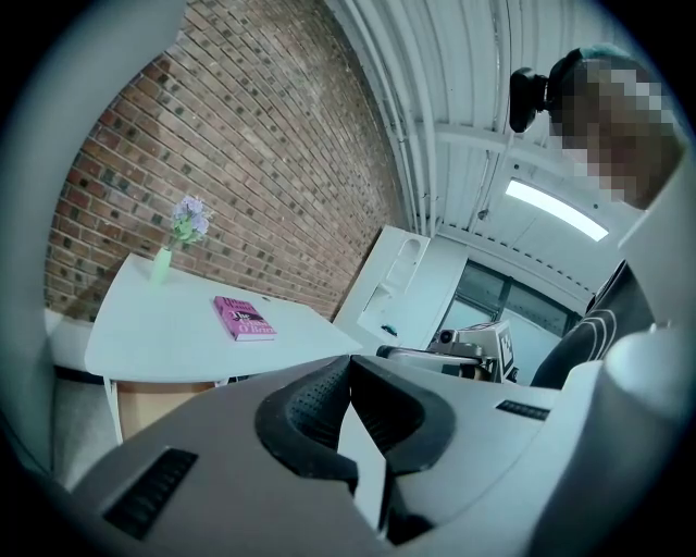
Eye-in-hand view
Tell me whether the point at <476, 149> is closer to the camera than the point at <408, 314>. yep
Estimate how far from the lens the point at <286, 162> is. (Unit: metres) 0.81
If you measured straight from the point at <319, 161> to the point at <269, 272> with a ruler, what would you get (metres)? 0.83
distance from camera to the point at <461, 314> (metres)? 2.71
